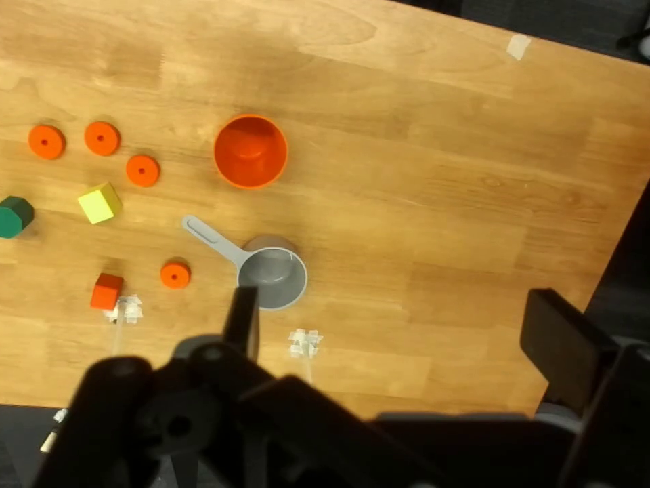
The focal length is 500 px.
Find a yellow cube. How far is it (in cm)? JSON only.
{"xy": [101, 202], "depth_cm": 56.2}
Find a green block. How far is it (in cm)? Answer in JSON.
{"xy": [11, 215], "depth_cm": 54.6}
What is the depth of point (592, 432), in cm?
8.2
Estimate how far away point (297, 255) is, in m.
0.595
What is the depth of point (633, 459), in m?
0.075
